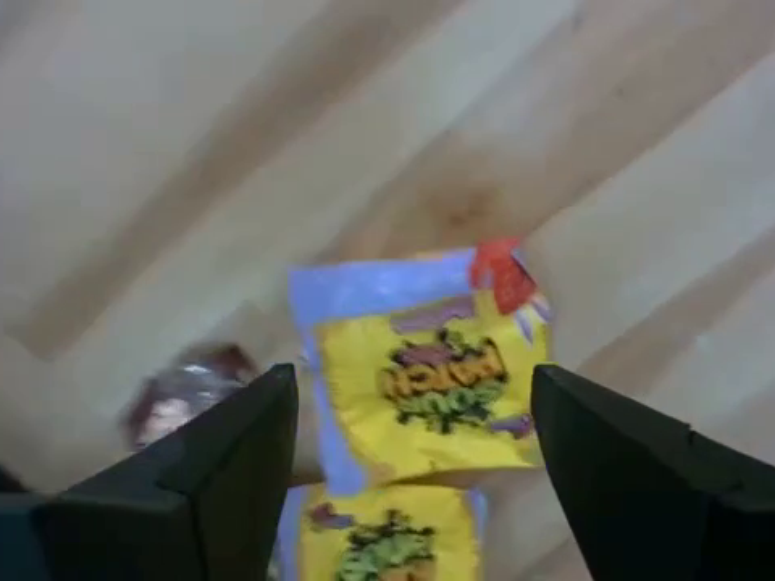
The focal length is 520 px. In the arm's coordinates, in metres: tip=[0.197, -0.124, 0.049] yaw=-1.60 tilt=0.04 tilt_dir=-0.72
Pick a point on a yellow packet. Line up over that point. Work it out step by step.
Yellow packet: at (431, 380)
Where the gripper would land: (399, 305)
Error right in the picture ≈ 0.010 m
Error up in the picture ≈ -0.025 m
Picture right, in the arm's axes = (cos(yaw), sin(yaw)) = (cos(-1.60), sin(-1.60)) = (-0.029, -1.000)
Picture up, in the arm's axes = (-sin(yaw), cos(yaw)) = (1.000, -0.029)
Move = error right × picture right + error up × picture up = 0.010 × (-0.029, -1.000) + (-0.025) × (1.000, -0.029) = (-0.025, -0.009) m
New position = tip + move = (0.197, -0.124) + (-0.025, -0.009) = (0.172, -0.133) m
Length of the move = √((-0.025)² + (-0.009)²) = 0.027 m
Lined up to begin with (within 0.02 m)? 0.027 ≥ 0.02, so no
